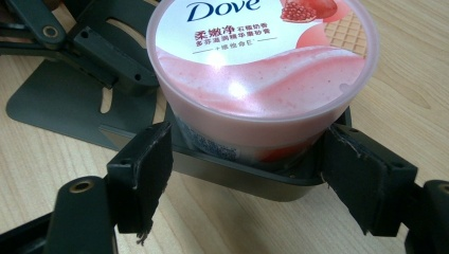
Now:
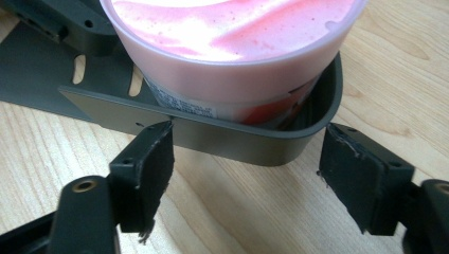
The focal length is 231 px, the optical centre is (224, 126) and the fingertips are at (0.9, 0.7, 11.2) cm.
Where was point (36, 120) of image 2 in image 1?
[67, 146]
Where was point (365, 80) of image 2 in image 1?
[371, 125]
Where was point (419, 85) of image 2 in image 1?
[421, 132]
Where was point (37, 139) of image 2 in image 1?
[68, 164]
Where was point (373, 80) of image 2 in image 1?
[378, 126]
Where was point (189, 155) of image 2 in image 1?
[207, 187]
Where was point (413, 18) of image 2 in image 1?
[416, 68]
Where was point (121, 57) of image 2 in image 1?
[150, 95]
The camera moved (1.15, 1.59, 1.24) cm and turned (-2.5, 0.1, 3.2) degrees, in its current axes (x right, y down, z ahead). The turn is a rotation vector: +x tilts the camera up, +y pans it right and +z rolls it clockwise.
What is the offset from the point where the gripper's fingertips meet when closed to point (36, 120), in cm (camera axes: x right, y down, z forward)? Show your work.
Same point in image 1: (67, 146)
Lens distortion: small
With the camera's turn undone = (67, 146) rotated by (2.5, -0.1, -3.2) degrees = (68, 145)
Disparity in x = 68 - 36 = 32 px
Pixels from centre = 68 - 224 = -156 px
Depth = (focal length × move right - pixels from centre × move ahead) / disparity = (231 × 1.15 - (-156) × 1.24) / 32 = (265.65 - (-193.44)) / 32 = 459.09 / 32 = 14.3 cm
Right of the camera = (x - centre x) × depth / focal length = (36 - 224) × 14.3 / 231 = -11.6 cm
Down from the camera = (y - centre y) × depth / focal length = (120 - 126) × 14.3 / 231 = -0.4 cm
Offset = (right, down, depth) - fingertips = (-11.6, -0.4, 14.3) - (0.9, 0.7, 11.2) = (-12.5, -1.1, 3.1) cm
Between the fingers? no
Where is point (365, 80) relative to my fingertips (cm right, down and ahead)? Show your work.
Same point in image 1: (371, 125)
Lens distortion: small
With the camera's turn undone = (371, 125) rotated by (2.5, -0.1, -3.2) degrees = (370, 107)
Disparity in y = 107 - 80 = 27 px
Pixels from centre = 107 - 126 = -19 px
Depth = (focal length × move down - pixels from centre × move ahead) / disparity = (231 × 1.59 - (-19) × 1.24) / 27 = (367.29 - (-23.56)) / 27 = 390.85 / 27 = 14.5 cm
Right of the camera = (x - centre x) × depth / focal length = (365 - 224) × 14.5 / 231 = 8.9 cm
Down from the camera = (y - centre y) × depth / focal length = (80 - 126) × 14.5 / 231 = -2.9 cm
Offset = (right, down, depth) - fingertips = (8.9, -2.9, 14.5) - (0.9, 0.7, 11.2) = (8.0, -3.6, 3.3) cm
Between the fingers? no
